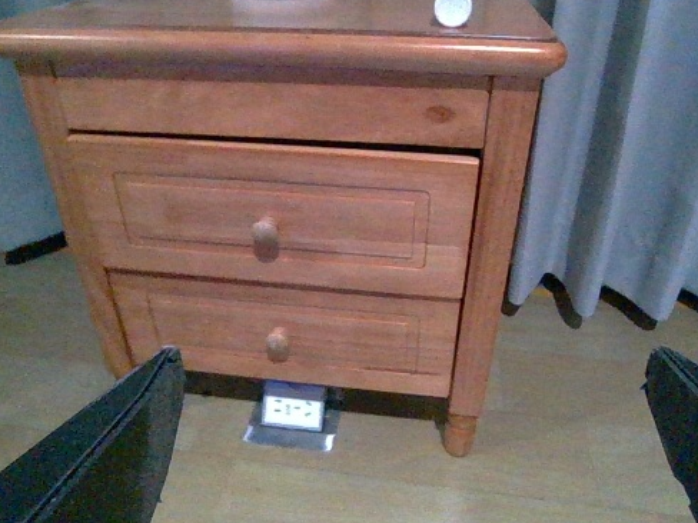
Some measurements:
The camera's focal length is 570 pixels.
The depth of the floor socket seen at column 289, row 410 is 742 millimeters.
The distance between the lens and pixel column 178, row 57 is 464 millimeters.
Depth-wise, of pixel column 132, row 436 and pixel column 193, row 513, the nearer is pixel column 132, row 436.
